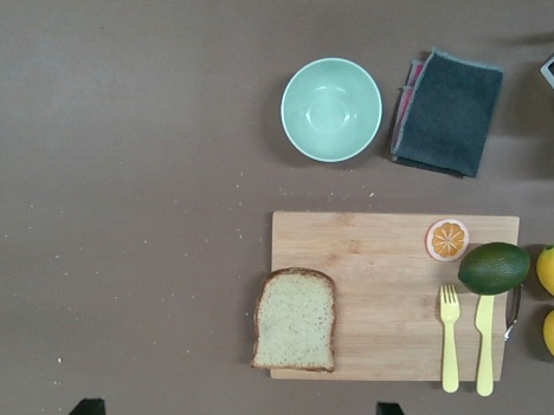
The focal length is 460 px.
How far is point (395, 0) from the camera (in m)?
0.571
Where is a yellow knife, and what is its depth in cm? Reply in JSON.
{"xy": [483, 318], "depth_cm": 62.4}
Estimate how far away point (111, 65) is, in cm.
58.9
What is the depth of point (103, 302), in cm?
64.7
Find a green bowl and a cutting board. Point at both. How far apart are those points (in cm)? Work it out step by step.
Green bowl: at (332, 108), depth ≈ 58.2 cm
Cutting board: at (388, 328), depth ≈ 63.4 cm
Offset across the image ≈ 30.1 cm
Depth offset = 63.4 - 58.2 = 5.2 cm
Straight-line distance = √(offset across the image² + depth offset²) = √(30.1² + 5.2²) = 30.5 cm
